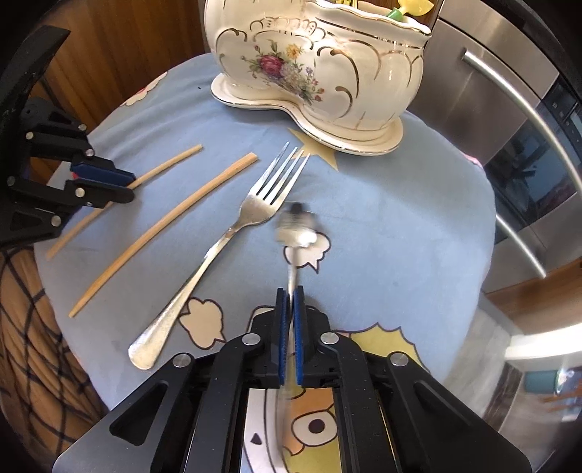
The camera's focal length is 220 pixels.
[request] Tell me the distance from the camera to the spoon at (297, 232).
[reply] 14.3 centimetres
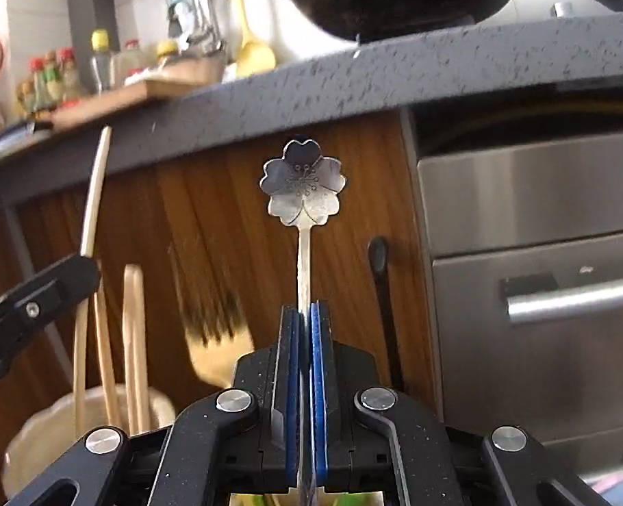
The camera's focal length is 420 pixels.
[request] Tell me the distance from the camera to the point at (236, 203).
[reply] 34.0 centimetres
